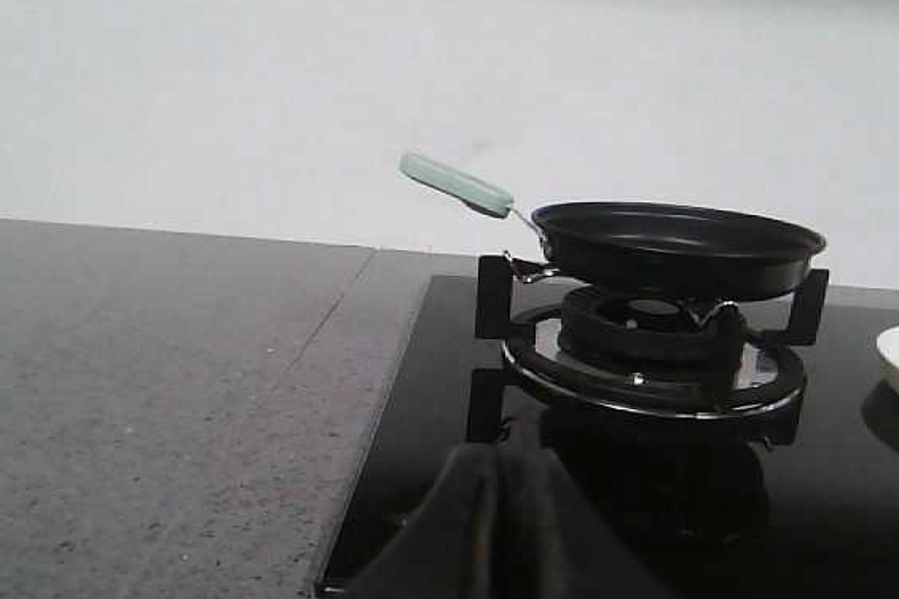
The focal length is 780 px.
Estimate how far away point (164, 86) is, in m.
0.695
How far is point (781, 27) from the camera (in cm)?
67.9
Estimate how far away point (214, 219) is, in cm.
73.5
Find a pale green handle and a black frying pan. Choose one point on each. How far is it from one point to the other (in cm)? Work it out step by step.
Pale green handle: at (483, 196), depth: about 39.1 cm
Black frying pan: at (671, 252), depth: about 37.2 cm
Gap in the image plane: about 9.5 cm
Depth gap = 39.1 - 37.2 = 1.9 cm
Distance = sqrt(gap in the image plane^2 + depth gap^2) = sqrt(9.5^2 + 1.9^2) = 9.7 cm
